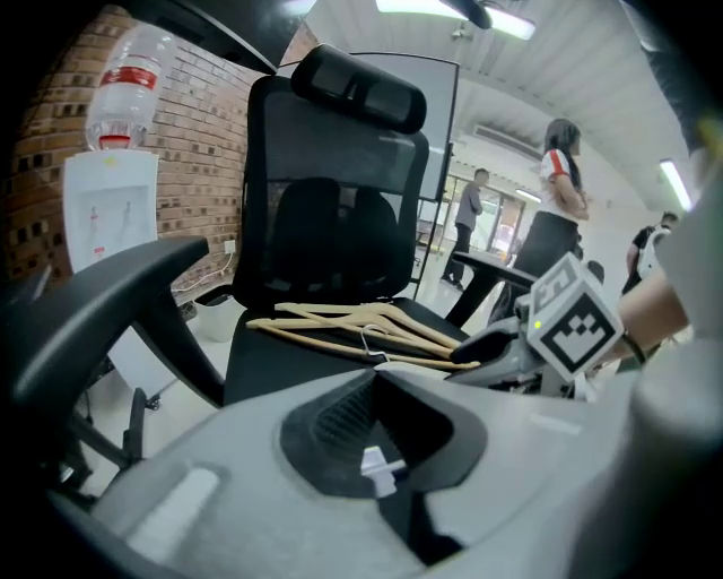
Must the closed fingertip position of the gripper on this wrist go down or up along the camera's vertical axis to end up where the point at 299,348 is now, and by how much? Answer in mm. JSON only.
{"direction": "down", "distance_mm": 46}

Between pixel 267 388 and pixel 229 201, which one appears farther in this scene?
pixel 229 201

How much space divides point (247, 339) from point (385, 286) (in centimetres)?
36.0

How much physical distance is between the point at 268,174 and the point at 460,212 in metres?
2.157

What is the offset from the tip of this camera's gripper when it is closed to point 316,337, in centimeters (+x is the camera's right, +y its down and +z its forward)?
(-9.6, 3.7, 17.8)

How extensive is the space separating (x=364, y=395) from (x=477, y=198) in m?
2.313

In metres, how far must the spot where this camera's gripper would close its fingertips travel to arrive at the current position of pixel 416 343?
0.212

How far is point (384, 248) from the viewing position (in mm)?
434

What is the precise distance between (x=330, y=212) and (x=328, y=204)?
0.018 meters

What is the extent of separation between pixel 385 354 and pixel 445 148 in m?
0.889

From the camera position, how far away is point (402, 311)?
41.0cm

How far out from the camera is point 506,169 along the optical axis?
9.238ft

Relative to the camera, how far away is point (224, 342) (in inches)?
28.12

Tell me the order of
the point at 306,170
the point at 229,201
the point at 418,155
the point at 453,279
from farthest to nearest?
the point at 453,279, the point at 229,201, the point at 418,155, the point at 306,170

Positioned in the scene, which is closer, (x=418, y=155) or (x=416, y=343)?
(x=416, y=343)

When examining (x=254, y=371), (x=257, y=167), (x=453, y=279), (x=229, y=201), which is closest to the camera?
(x=254, y=371)

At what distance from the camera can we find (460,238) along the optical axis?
1909 millimetres

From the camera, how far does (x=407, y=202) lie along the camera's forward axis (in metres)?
0.427

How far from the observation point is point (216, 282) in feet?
2.996

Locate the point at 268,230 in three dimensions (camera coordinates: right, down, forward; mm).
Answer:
(-187, -108, 289)

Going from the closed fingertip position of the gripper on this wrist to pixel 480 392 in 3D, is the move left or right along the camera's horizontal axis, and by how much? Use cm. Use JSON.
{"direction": "right", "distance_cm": 4.4}

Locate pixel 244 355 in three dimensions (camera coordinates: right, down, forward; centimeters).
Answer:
(-17.7, 10.0, 20.5)

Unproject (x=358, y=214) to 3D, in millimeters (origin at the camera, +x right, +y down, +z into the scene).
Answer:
(-18, -168, 376)

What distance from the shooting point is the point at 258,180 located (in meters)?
0.255

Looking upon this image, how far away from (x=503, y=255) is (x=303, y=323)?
5.473 m

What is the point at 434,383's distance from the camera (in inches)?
3.24

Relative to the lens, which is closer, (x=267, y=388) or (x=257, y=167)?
(x=267, y=388)
